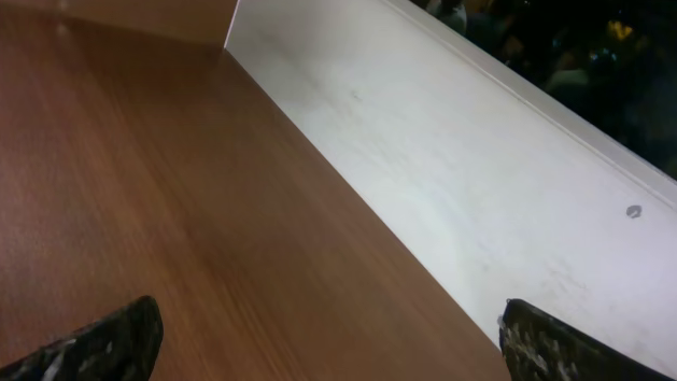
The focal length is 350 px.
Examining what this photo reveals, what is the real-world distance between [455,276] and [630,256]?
11.02 inches

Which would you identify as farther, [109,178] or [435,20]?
[435,20]

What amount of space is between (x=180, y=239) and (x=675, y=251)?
69.6 centimetres

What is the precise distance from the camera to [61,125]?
21.27 inches

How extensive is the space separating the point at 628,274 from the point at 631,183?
0.139 metres

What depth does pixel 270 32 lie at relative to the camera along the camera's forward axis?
947mm

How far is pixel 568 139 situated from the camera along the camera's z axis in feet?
1.808

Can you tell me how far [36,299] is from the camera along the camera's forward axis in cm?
35.5

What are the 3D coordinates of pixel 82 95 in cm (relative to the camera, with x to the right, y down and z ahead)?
(-46.0, -17.1, 61.4)

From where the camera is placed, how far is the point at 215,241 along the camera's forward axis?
52.4cm

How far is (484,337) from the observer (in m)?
0.671

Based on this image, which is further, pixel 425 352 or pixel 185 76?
pixel 185 76

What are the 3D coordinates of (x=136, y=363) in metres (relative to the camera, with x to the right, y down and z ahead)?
(-0.049, 0.042, 0.083)

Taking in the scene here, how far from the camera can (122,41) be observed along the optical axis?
81.8 centimetres

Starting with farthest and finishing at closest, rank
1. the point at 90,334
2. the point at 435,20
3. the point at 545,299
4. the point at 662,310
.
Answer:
the point at 435,20 → the point at 545,299 → the point at 662,310 → the point at 90,334

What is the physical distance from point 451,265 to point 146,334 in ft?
2.255

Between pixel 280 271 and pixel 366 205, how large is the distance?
326mm

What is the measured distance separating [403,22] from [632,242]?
54.7 centimetres

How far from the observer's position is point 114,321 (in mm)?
76

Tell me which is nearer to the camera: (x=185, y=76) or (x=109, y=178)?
(x=109, y=178)

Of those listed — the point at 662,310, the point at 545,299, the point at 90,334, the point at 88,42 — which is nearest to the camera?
the point at 90,334

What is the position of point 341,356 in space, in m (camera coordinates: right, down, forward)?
(0.004, 0.231, 0.485)

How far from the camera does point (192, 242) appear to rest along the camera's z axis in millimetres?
501
